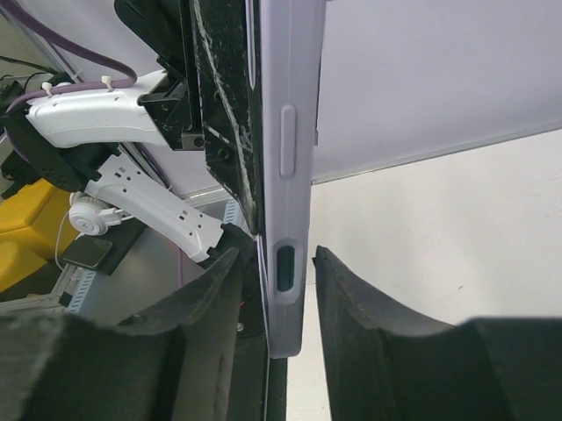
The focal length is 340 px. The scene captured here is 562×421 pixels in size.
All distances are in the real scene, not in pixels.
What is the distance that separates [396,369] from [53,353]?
4.5 cm

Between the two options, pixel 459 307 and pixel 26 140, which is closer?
pixel 26 140

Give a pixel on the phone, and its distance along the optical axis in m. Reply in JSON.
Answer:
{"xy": [88, 252], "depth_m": 0.848}

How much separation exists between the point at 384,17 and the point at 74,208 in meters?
0.79

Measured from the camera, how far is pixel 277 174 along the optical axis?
0.271 ft

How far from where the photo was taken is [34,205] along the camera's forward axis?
7.001ft

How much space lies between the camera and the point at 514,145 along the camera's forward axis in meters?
0.65

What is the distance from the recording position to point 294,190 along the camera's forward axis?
0.278 ft

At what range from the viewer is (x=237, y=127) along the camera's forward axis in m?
0.14

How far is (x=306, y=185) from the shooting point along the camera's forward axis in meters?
0.08

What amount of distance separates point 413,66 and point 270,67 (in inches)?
26.41

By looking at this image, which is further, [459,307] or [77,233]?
[77,233]

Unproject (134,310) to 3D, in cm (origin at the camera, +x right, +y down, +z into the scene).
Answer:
(-30.7, 20.0, 70.9)

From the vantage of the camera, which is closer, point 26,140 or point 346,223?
point 26,140

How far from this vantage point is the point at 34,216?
2.08m

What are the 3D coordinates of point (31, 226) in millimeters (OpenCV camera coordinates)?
(-1508, 70, 2038)

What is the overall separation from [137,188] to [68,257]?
1.752 ft

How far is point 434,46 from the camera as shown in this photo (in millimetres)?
611
